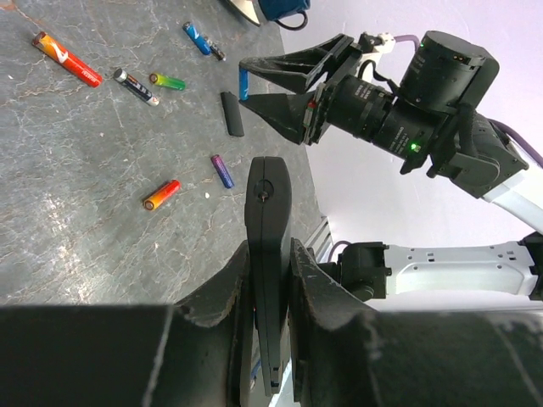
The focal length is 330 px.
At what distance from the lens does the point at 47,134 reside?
0.205 m

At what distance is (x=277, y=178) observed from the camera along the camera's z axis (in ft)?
0.331

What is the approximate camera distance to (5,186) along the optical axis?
178 millimetres

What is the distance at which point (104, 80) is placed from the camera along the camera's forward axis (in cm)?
25.4

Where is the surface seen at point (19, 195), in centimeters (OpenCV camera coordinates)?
(-14.4, -0.5, 18.4)

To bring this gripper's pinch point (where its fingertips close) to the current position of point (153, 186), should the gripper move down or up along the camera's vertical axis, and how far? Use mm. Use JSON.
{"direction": "up", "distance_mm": 34}

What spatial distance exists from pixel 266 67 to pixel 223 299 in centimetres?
28.9

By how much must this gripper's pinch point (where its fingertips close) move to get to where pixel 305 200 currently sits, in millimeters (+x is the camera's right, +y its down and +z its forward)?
(64, -27, 562)

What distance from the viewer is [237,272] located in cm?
10.3

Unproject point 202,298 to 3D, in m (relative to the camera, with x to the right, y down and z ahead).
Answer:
(-0.019, 0.024, 0.083)

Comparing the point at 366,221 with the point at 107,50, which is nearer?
the point at 107,50

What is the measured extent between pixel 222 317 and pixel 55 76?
22.8 centimetres

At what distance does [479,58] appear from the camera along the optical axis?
0.905ft

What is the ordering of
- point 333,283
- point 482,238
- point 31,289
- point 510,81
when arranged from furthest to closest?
point 482,238 > point 510,81 > point 31,289 > point 333,283

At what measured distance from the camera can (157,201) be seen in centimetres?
27.3

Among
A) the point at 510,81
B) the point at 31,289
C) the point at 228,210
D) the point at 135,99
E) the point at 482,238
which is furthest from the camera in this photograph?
the point at 482,238

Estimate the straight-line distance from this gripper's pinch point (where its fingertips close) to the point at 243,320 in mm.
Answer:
67

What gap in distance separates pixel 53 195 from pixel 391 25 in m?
0.750

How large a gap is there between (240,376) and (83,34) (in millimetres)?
271

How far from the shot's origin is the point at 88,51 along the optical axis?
0.803ft

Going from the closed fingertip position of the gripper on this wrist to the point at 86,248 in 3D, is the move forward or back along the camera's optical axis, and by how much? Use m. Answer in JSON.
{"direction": "forward", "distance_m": 0.067}

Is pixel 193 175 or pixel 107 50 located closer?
pixel 107 50

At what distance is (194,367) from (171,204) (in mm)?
271

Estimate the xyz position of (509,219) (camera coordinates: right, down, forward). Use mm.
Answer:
(516, 33, 730)

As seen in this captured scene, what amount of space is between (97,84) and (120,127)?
35 millimetres

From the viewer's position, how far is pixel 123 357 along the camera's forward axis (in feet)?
0.101

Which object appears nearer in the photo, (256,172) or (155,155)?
(256,172)
